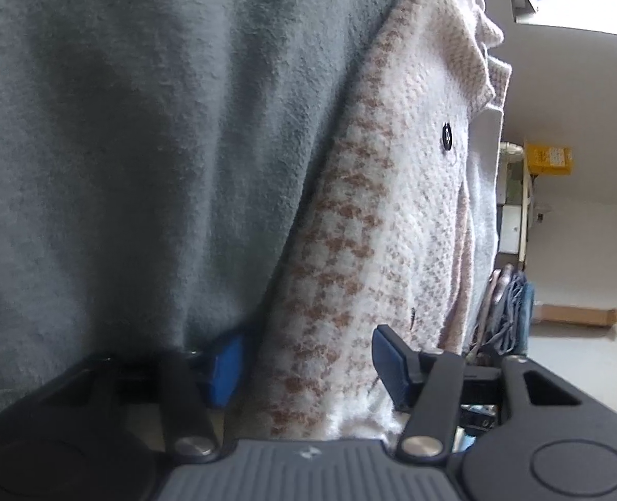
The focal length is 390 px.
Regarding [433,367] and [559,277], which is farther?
[559,277]

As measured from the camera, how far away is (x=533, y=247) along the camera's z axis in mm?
2292

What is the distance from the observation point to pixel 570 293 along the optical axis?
2.062m

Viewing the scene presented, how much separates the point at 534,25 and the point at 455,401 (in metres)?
2.180

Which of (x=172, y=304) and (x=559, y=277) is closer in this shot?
(x=172, y=304)

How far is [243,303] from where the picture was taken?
14.4 cm

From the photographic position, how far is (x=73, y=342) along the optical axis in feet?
0.285

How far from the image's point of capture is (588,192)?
224.1 centimetres

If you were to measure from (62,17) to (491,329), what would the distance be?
0.868 metres

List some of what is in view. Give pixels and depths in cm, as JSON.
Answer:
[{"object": "yellow box", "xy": [548, 157], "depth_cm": 198.5}, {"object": "grey fleece blanket", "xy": [98, 122], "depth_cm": 7.7}]

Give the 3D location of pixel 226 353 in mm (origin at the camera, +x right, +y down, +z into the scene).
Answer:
(-27, 34, 124)

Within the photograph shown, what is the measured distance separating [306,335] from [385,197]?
73 mm

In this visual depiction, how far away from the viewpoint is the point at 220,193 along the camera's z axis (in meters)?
0.121

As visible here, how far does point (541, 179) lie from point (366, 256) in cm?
268.4

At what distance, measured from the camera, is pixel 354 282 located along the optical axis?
16.2 centimetres

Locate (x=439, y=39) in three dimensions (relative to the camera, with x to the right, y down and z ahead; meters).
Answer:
(0.117, -0.187, 0.294)

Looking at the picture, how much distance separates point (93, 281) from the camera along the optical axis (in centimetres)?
8.9

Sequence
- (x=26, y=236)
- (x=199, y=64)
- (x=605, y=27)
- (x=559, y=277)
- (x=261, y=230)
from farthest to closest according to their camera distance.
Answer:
(x=559, y=277)
(x=605, y=27)
(x=261, y=230)
(x=199, y=64)
(x=26, y=236)
